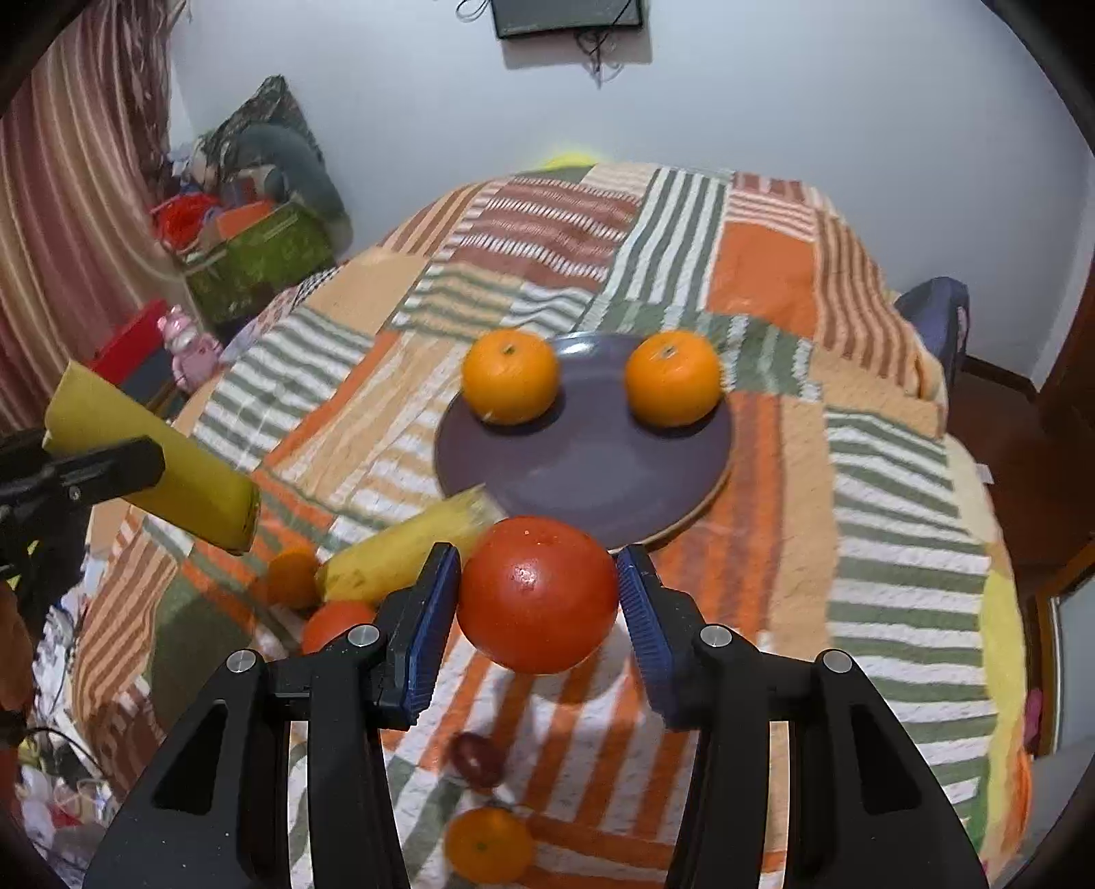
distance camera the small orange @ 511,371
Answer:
approx. 26.3 centimeters
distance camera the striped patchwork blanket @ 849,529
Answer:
approx. 18.5 centimeters
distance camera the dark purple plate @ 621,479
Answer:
approx. 24.7 centimeters
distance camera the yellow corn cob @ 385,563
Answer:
approx. 19.1 centimeters
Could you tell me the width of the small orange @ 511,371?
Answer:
approx. 6.4 centimeters
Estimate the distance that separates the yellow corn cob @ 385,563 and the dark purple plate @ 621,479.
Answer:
approx. 14.1 centimeters
